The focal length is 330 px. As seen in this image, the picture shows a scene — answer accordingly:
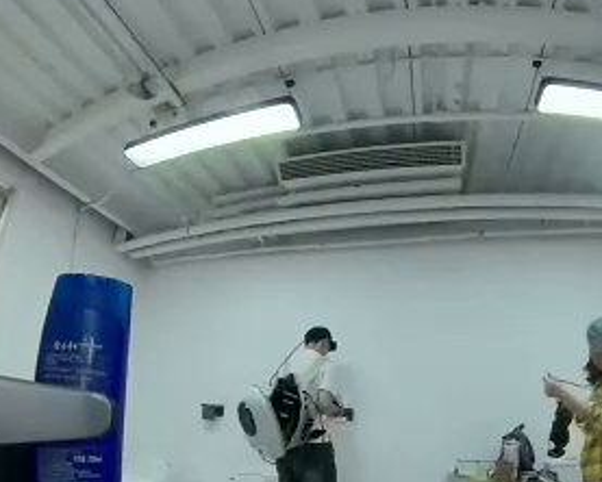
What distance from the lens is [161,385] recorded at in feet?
9.259

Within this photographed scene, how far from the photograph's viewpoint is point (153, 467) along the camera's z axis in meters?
2.148

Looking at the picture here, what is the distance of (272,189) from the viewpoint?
2.814 m

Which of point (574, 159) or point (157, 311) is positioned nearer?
point (574, 159)

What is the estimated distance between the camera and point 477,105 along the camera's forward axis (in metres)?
1.896

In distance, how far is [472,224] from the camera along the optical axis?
2509 mm

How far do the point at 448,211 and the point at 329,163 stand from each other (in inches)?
36.55

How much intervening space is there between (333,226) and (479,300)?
1.292 m

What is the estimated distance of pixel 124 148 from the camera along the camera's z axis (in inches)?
83.61

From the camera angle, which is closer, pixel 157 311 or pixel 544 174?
pixel 544 174

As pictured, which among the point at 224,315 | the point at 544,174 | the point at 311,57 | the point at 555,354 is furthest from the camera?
the point at 224,315

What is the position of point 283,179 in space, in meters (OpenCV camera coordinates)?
(-0.126, -0.442, 2.442)

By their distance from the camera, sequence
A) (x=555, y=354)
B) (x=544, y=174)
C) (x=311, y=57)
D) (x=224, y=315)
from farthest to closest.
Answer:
(x=224, y=315)
(x=544, y=174)
(x=555, y=354)
(x=311, y=57)

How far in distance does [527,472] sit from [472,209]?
1.829 metres

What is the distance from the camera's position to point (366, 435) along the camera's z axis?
81.00 inches

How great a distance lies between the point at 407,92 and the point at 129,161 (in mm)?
2137

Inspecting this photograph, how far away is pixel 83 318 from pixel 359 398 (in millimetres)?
2379

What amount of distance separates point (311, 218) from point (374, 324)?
0.975 m

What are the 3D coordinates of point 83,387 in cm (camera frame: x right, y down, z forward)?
(-13.1, 7.6, 16.6)

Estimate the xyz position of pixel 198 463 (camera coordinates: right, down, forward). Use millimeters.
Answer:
(-951, 1814, 2347)

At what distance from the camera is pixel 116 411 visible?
172 mm

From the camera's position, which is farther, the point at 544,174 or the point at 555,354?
the point at 544,174

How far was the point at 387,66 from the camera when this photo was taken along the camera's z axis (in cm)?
181.8
